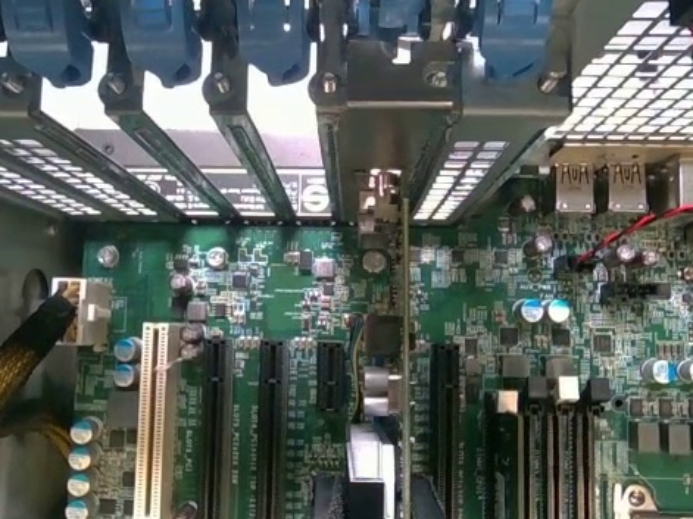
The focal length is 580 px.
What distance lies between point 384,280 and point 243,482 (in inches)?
3.53

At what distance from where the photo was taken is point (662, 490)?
20.3 cm

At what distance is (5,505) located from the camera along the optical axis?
17.9 cm

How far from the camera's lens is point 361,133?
122mm

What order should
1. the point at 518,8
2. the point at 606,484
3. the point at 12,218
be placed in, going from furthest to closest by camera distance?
the point at 606,484 → the point at 12,218 → the point at 518,8

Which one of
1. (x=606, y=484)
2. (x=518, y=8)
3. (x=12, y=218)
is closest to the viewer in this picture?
(x=518, y=8)

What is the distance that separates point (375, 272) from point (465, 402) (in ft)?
0.19

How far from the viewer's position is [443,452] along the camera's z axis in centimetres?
20.3

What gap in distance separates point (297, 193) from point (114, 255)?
0.07 m

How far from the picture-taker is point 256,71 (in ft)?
0.35

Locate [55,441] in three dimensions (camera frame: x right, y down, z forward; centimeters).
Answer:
(-10.5, 6.6, 20.2)

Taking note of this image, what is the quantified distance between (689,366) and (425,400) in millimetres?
93

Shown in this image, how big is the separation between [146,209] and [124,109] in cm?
9.0

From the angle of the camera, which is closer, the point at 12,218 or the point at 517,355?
the point at 12,218

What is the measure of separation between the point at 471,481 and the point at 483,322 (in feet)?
0.19

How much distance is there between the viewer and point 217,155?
0.14 meters

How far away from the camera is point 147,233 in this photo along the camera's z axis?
0.22 metres

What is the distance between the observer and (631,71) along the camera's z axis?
0.450ft

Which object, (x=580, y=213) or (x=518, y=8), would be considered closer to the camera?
(x=518, y=8)

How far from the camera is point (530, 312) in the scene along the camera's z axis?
0.678 ft

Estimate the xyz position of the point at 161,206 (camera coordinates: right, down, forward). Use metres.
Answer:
(-0.063, -0.018, 0.195)

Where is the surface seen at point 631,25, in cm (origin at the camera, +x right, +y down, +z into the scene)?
(5.7, -4.7, 11.8)

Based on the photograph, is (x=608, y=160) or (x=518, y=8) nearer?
(x=518, y=8)
